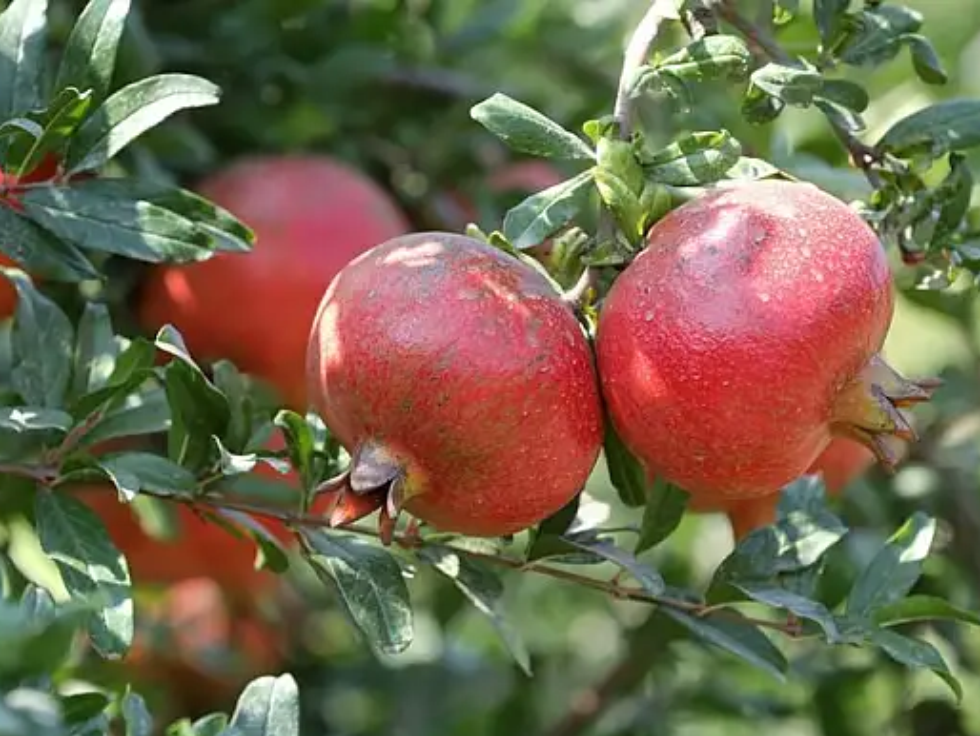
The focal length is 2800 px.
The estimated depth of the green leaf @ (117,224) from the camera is 79.1 cm.
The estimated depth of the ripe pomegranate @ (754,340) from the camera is 69.7 cm.
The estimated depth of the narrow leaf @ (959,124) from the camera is 81.4 cm.
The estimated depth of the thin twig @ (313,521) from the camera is 77.6 cm.
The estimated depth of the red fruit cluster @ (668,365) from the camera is 70.1 cm.
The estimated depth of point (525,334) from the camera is 70.8 cm.
